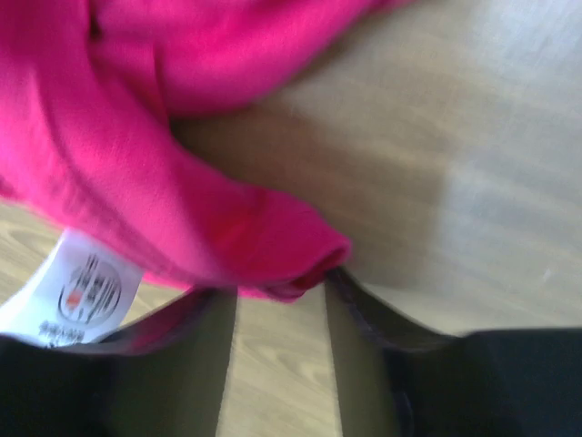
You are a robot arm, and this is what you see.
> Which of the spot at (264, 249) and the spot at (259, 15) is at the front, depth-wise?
the spot at (259, 15)
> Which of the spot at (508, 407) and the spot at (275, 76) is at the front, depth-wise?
the spot at (508, 407)
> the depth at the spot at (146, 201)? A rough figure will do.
about 11 centimeters
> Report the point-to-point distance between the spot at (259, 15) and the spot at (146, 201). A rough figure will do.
about 6 centimeters
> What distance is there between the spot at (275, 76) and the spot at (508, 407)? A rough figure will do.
about 10 centimeters
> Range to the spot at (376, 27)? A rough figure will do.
about 10 centimeters
